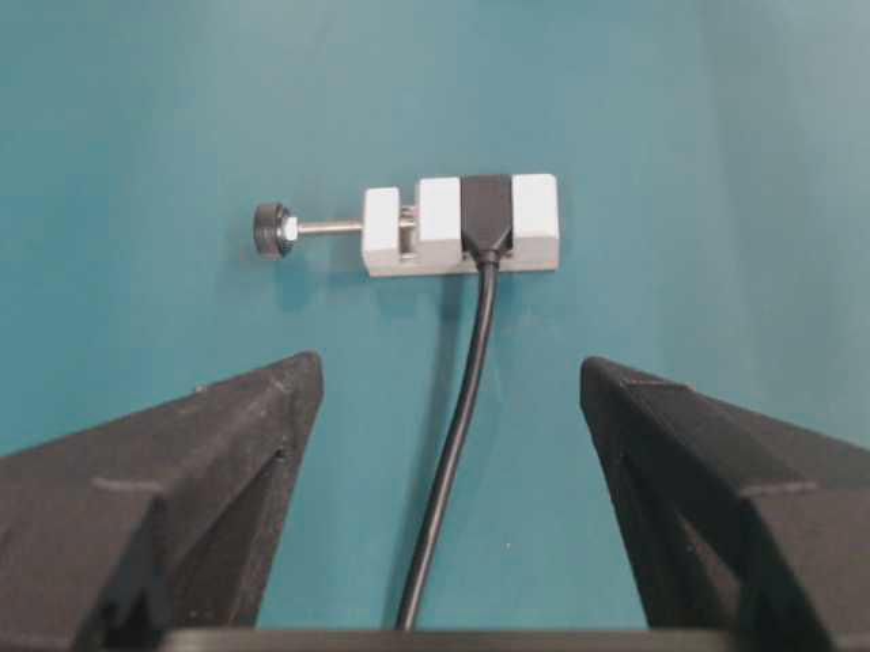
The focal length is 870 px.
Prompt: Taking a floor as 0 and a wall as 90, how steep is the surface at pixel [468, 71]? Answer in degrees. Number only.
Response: 0

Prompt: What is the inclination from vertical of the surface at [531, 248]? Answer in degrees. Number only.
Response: 2

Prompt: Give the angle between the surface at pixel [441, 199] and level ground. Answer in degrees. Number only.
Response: 2

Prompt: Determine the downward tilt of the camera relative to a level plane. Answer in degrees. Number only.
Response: 63

